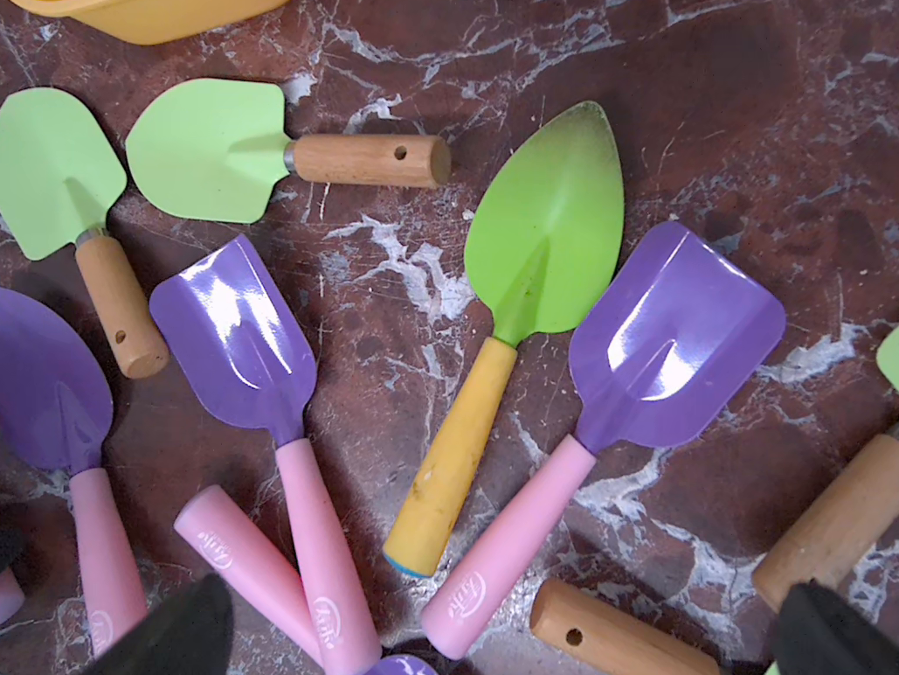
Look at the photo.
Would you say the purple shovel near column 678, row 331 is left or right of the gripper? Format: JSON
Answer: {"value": "right"}
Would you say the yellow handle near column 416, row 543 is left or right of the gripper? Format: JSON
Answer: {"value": "left"}
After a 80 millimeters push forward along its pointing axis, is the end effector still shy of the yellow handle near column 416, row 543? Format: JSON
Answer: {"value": true}
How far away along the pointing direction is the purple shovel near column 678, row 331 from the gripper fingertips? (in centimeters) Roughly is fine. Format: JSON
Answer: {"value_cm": 16}
